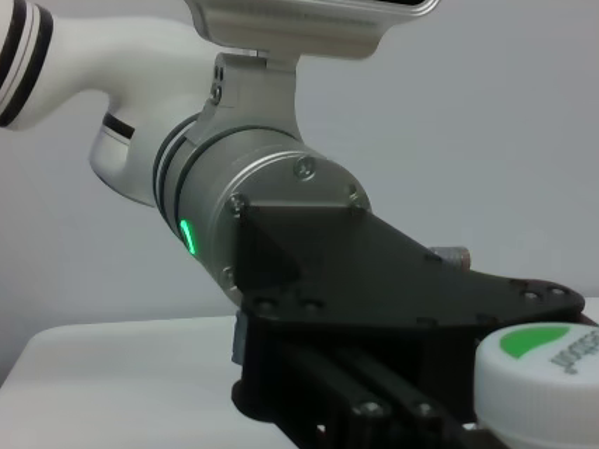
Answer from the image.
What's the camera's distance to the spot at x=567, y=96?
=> 72.9 cm
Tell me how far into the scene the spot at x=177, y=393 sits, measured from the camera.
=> 62.1 cm
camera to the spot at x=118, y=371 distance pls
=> 66.1 cm
